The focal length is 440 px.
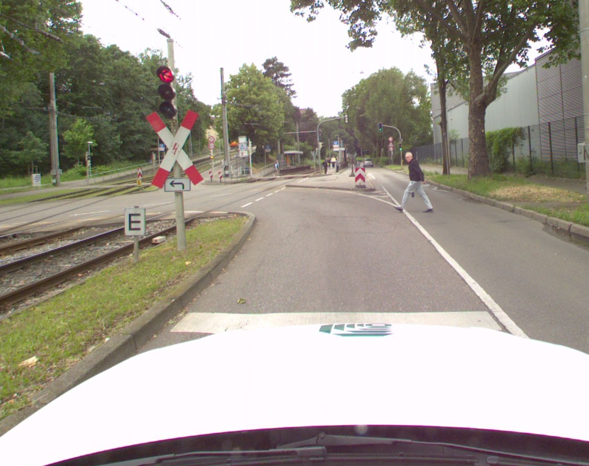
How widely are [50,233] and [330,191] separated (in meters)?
12.0

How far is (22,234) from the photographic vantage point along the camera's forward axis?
13.3m

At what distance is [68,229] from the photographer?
13.3 metres

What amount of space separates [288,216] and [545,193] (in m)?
8.05

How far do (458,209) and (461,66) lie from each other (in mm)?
12889

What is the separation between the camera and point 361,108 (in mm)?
73330

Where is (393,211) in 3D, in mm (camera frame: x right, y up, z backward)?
(2910, 620, -12735)

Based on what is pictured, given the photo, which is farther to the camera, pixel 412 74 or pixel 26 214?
pixel 412 74

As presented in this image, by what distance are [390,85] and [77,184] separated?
43001 millimetres

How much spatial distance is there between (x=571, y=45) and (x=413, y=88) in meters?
59.1

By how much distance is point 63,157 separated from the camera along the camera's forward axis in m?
61.1

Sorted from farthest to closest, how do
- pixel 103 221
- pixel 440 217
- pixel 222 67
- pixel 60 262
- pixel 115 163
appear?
1. pixel 115 163
2. pixel 222 67
3. pixel 103 221
4. pixel 440 217
5. pixel 60 262

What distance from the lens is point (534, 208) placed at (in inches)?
428

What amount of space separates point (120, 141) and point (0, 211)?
52688mm

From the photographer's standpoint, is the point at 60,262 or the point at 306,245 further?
the point at 60,262

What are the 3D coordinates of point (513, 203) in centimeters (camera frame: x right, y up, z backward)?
(647, 81, -1243)

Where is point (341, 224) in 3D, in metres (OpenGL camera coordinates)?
(1.17, 0.22, -10.58)

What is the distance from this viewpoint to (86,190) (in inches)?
1585

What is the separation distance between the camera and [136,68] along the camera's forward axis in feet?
223

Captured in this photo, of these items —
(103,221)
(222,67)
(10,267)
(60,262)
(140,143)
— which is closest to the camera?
(10,267)

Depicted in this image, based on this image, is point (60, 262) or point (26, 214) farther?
point (26, 214)

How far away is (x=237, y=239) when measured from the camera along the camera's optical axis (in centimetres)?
815

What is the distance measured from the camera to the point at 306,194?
2007 cm
